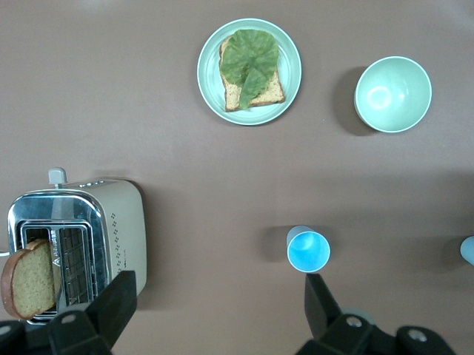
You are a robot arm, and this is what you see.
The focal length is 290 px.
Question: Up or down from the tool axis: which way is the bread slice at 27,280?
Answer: down

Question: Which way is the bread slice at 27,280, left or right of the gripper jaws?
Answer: left

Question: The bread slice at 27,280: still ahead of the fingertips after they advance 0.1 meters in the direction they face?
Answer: yes

